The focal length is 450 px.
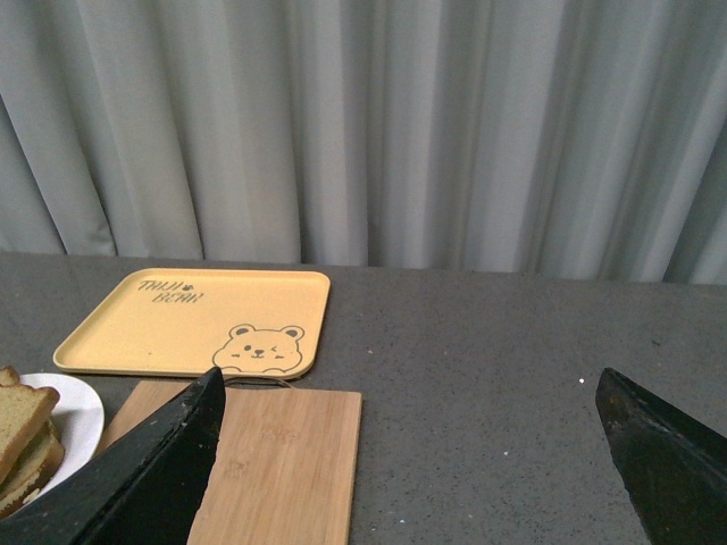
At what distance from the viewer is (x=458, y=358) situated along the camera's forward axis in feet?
1.757

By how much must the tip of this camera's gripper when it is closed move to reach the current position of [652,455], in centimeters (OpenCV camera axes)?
(4.5, 1.0, -1.8)

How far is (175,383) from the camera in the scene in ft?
1.582

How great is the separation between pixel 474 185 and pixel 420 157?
0.102 meters

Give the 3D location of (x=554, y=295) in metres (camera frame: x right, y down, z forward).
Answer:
(0.279, 0.026, 0.660)

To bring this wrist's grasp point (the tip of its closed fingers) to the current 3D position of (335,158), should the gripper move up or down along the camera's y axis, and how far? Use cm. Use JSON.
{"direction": "up", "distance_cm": 19.5}

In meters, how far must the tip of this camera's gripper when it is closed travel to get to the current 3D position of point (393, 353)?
0.450

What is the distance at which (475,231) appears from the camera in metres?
0.724

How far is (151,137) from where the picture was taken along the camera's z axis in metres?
0.626

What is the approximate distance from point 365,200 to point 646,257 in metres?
0.445

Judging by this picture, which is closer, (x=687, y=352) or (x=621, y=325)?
(x=687, y=352)

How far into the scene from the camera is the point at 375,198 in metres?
0.712

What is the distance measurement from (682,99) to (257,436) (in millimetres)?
675

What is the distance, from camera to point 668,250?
682 millimetres

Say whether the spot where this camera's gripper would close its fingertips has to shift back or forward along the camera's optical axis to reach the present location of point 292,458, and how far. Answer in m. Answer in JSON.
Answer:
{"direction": "forward", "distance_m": 0.296}

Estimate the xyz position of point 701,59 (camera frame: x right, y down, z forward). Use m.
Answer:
(0.427, -0.277, 0.568)

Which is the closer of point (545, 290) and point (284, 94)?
point (284, 94)

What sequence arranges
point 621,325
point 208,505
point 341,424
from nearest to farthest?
point 208,505
point 341,424
point 621,325

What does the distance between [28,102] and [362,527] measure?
2.242ft

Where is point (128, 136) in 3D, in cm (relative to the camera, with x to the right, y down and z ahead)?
(-32.4, -19.4, 61.8)

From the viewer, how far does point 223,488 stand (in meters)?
0.372

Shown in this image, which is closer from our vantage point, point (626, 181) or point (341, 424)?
point (341, 424)

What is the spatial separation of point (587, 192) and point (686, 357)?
26.0 centimetres

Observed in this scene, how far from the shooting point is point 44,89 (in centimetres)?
61.4

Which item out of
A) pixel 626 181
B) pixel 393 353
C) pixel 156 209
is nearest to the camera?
pixel 393 353

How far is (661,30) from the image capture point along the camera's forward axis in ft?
1.767

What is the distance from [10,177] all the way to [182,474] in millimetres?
815
